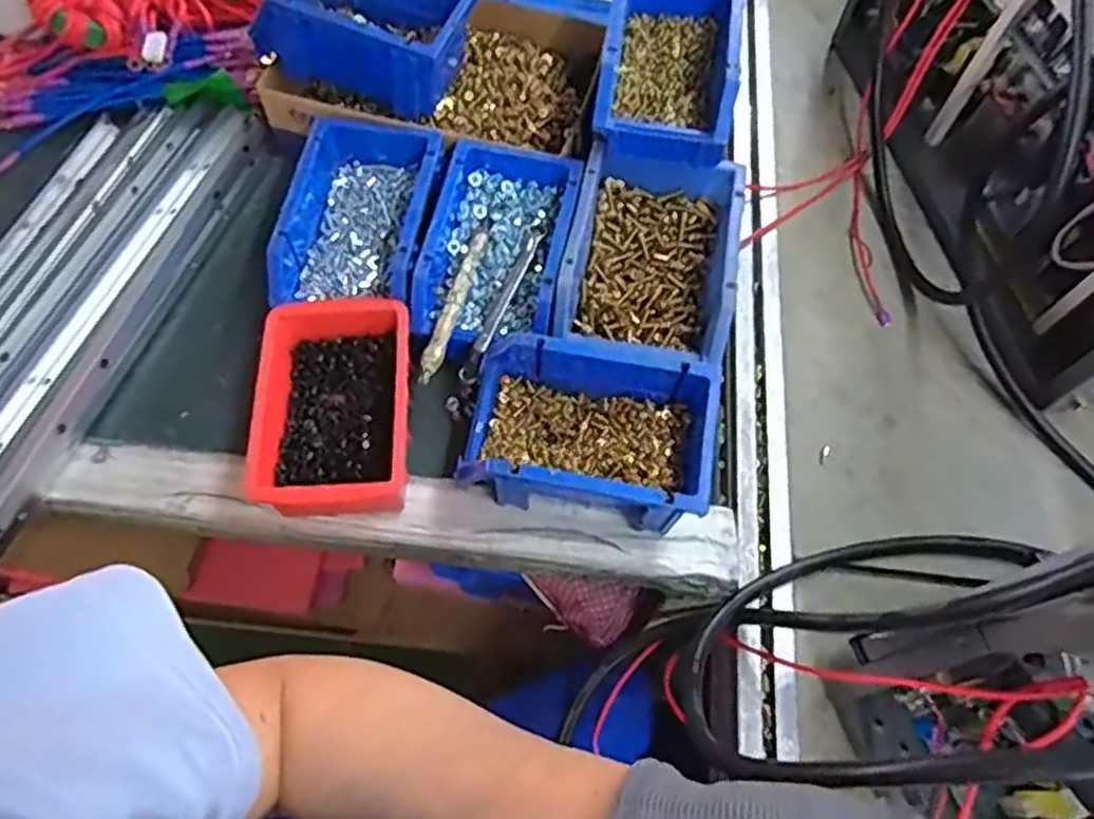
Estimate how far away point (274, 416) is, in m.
0.480
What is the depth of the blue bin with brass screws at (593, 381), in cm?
49.8
